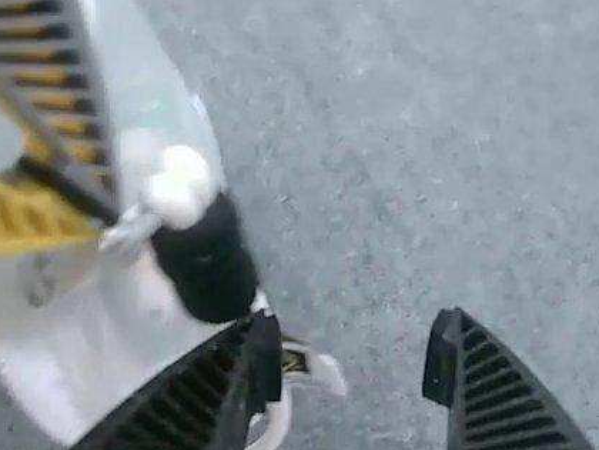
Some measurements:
[INFO] the surface at 439,192 depth (from camera) (m): 0.366
[INFO] the surface at 364,43 z-depth (m): 0.375
[INFO] measured depth of the surface at 559,89 (m): 0.417
[INFO] the surface at 451,240 depth value (m): 0.360
[INFO] range to the surface at 204,30 (m): 0.344
[INFO] estimated depth of the surface at 248,179 (m): 0.331
[INFO] lens-to-surface at 30,426 distance (m): 0.271
[INFO] line length the surface at 439,192 to the surface at 204,30 (m): 0.155
